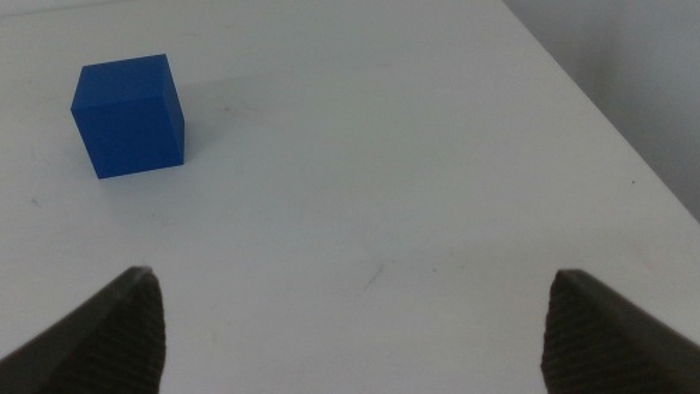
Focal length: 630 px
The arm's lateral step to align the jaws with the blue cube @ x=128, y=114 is 11.6 cm left.
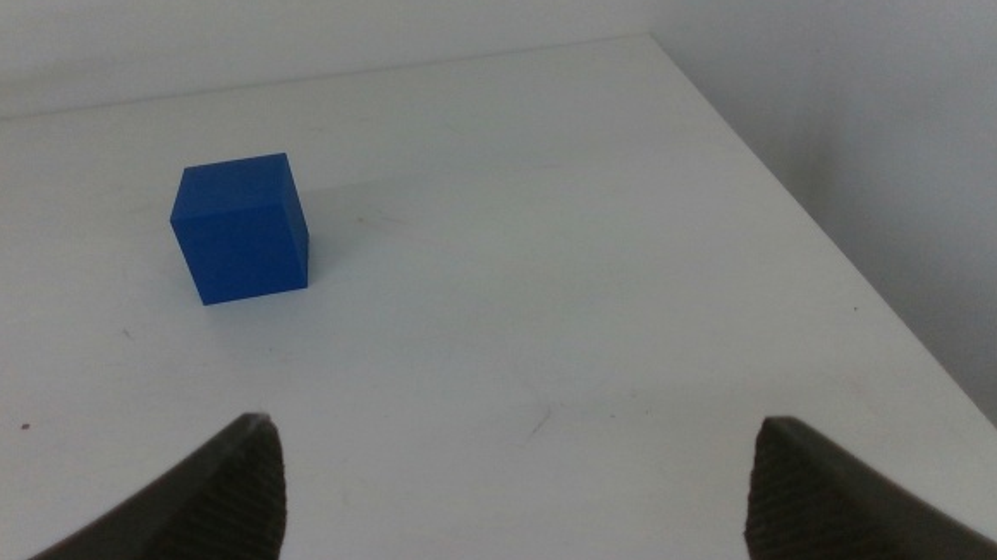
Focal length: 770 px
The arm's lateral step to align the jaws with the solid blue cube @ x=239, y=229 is 11.7 cm left.
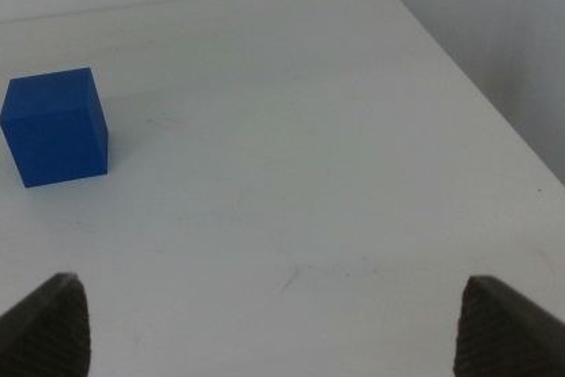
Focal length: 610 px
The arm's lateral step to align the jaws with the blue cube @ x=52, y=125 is 11.8 cm left.
